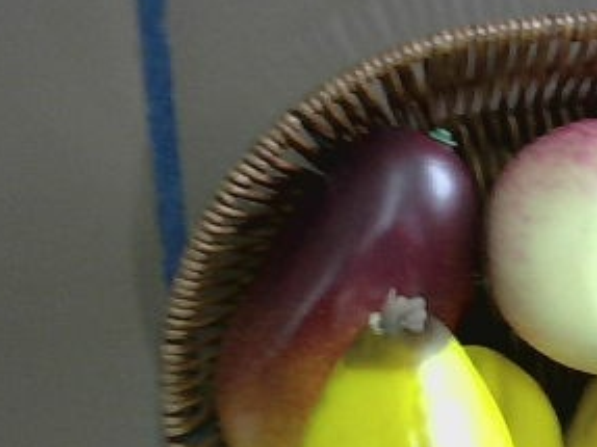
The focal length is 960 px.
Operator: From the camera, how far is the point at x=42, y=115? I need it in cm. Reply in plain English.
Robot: 32.8 cm.
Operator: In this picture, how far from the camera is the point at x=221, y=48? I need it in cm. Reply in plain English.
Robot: The point at x=221, y=48 sits about 32.6 cm away.
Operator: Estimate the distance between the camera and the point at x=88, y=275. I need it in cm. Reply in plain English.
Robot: 34.2 cm.
